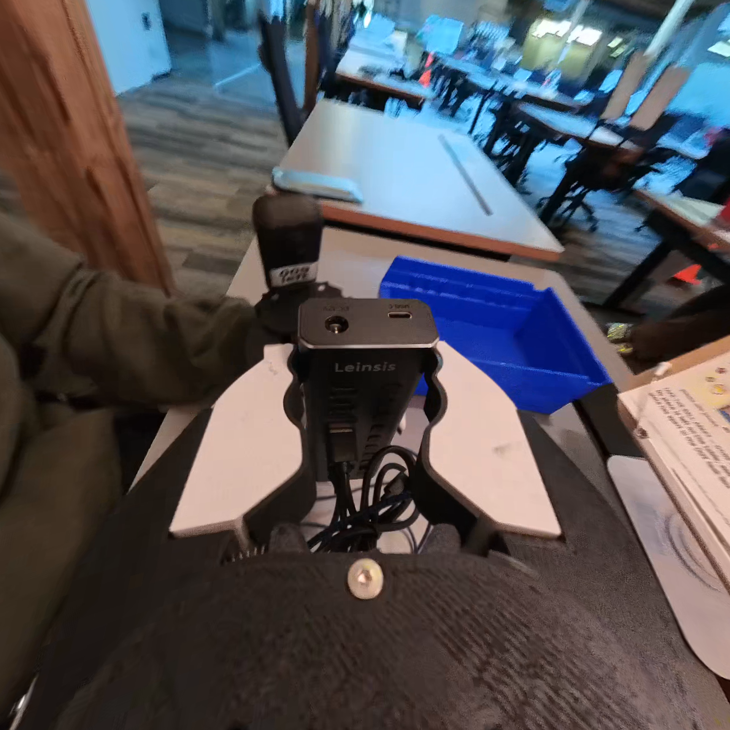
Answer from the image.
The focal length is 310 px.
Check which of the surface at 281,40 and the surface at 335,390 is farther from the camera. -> Between the surface at 281,40 and the surface at 335,390, the greater distance from the camera belongs to the surface at 281,40.
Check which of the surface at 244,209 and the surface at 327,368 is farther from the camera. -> Between the surface at 244,209 and the surface at 327,368, the greater distance from the camera belongs to the surface at 244,209.
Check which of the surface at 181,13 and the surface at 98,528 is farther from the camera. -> Between the surface at 181,13 and the surface at 98,528, the greater distance from the camera belongs to the surface at 181,13.
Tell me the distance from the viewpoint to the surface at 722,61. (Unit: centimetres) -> From the viewpoint of this photo, the surface at 722,61 is 416.0 centimeters away.
